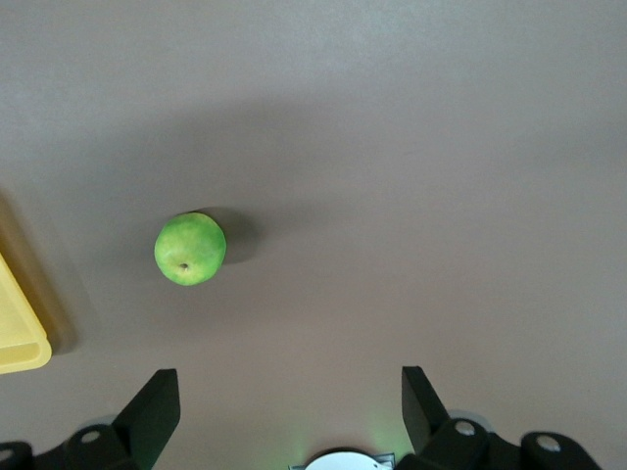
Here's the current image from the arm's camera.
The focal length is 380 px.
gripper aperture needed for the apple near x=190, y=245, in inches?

About 3.0 in, judging by the image.

